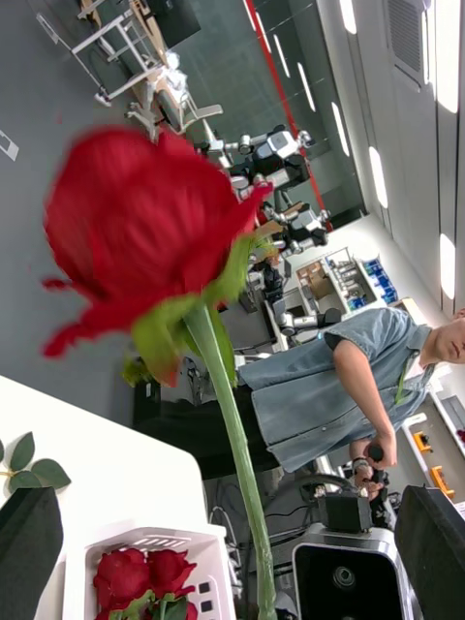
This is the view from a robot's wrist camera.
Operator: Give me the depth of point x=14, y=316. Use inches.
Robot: Roughly 63.4 in.
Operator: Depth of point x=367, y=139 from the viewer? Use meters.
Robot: 5.858 m, roughly.
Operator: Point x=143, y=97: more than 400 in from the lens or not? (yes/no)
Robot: no
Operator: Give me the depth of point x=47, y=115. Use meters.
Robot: The depth is 2.609 m.
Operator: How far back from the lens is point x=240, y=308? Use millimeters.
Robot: 5570 mm or so.
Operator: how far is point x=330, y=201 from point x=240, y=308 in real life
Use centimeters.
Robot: Just about 273.9 cm.
